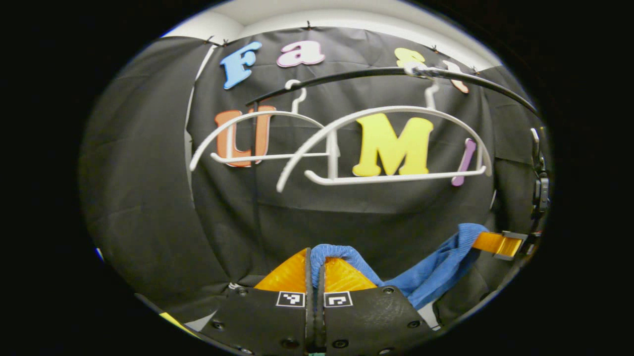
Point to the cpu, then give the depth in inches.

not visible

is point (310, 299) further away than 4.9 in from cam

no

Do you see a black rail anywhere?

yes

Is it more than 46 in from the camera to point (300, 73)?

no

